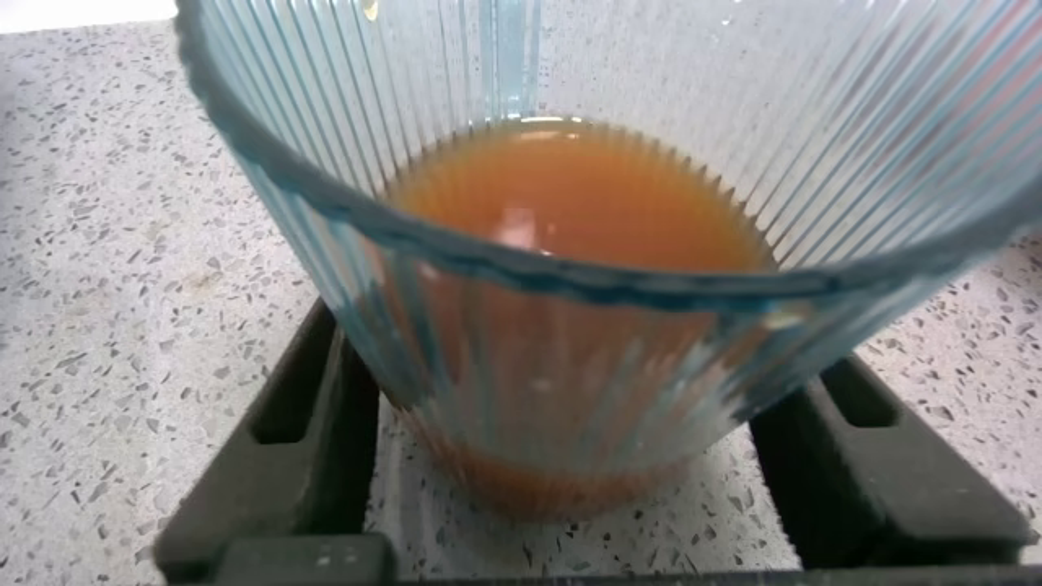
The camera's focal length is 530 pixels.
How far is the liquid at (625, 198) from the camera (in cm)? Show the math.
Actual span ≈ 7.0 cm
Edges: (418, 163), (740, 218)
Span in the image = sqrt((740 - 418)^2 + (218 - 163)^2) = 327 px
Depth = focal length * actual span / span in the image = 530 * 7.0 / 327 = 11.3 cm
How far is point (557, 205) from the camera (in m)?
0.113
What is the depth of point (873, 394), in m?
0.080
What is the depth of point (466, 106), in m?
0.119
